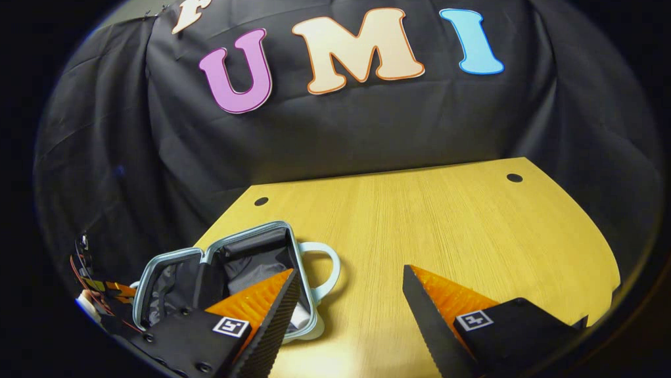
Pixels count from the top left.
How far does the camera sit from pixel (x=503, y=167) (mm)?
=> Roughly 565 millimetres.
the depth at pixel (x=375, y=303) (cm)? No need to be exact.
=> It's 32 centimetres away.
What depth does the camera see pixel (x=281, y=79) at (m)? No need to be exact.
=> Maybe 0.57 metres.
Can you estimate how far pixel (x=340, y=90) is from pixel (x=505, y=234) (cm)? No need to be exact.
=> Around 62 centimetres, point to point.
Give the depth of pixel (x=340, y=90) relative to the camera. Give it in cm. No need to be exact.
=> Maybe 57 centimetres.
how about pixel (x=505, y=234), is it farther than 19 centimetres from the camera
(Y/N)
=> Y
